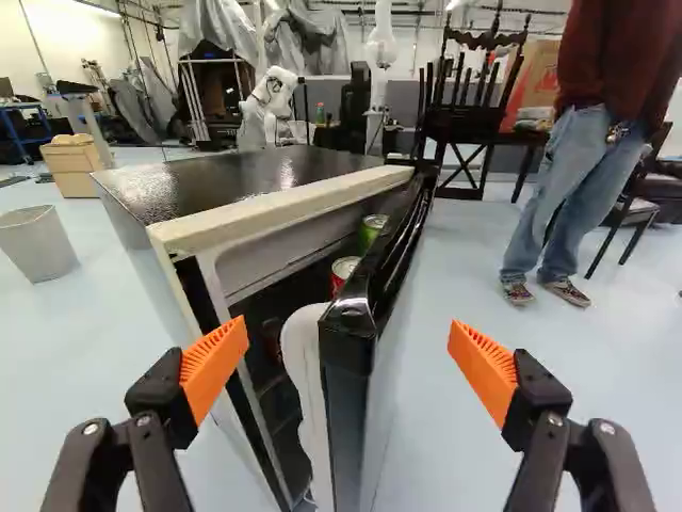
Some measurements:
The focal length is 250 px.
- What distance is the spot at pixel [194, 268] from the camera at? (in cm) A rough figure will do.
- It's 24 centimetres away.
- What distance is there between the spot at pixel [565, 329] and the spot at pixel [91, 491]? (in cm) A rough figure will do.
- Looks like 162 centimetres.
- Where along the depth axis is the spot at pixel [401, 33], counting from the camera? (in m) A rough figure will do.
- Somewhere near 6.17 metres.
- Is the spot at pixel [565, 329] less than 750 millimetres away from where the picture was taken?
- Nope.
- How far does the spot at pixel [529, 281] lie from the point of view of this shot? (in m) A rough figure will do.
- It's roughly 1.57 metres from the lens.
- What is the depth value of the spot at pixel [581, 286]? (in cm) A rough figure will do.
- I'd estimate 153 centimetres.
